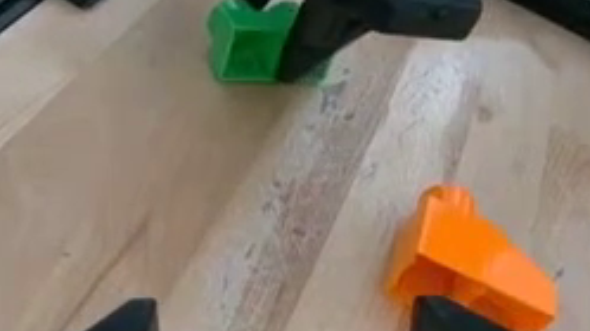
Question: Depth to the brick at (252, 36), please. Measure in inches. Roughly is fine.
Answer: 15

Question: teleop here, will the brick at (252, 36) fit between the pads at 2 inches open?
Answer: Yes

